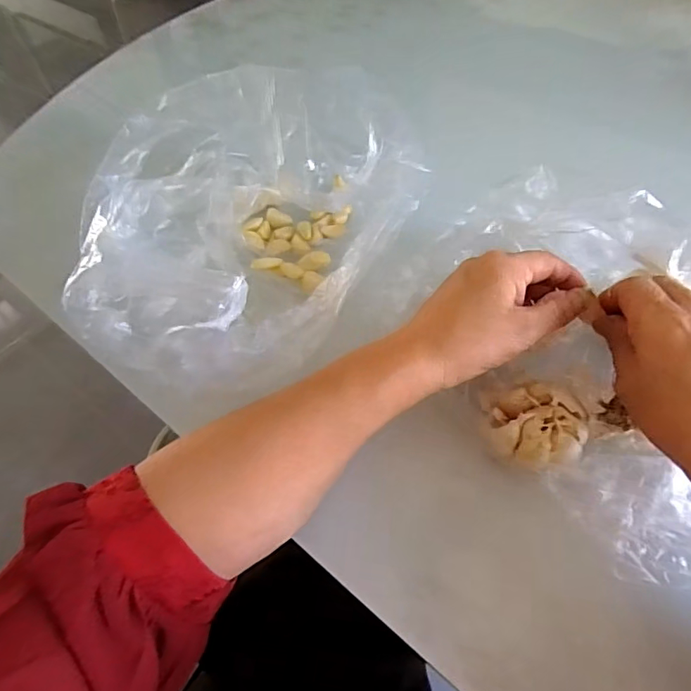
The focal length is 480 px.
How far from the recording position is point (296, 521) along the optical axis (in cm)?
26.5

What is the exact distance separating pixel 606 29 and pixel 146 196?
0.626 metres

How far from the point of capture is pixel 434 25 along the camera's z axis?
64.3cm

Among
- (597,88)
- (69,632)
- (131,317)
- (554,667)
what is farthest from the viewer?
(597,88)

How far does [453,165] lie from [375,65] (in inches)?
6.47

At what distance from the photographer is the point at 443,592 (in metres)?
0.265

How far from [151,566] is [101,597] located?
0.083 ft

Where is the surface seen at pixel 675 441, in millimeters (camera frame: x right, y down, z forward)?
(160, 47, 232)

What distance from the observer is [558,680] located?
240 mm

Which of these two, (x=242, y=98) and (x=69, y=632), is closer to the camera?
(x=69, y=632)

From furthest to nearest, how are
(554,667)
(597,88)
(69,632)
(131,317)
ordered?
1. (597,88)
2. (131,317)
3. (554,667)
4. (69,632)

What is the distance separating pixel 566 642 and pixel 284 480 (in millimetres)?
169

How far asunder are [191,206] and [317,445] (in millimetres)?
261

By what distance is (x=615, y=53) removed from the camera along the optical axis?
0.612m

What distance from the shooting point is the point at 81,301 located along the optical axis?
29.7cm

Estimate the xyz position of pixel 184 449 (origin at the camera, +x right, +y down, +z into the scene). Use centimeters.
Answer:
(-8.8, 5.7, 26.1)

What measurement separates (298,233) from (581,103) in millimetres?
474

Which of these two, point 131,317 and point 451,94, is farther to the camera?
point 451,94

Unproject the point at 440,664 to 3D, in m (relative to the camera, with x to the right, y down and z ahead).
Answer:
(0.048, 0.162, 0.242)

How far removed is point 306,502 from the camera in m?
0.262

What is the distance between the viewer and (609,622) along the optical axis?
0.824 feet

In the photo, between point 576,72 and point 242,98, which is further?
point 576,72

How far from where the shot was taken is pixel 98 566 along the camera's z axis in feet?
0.736
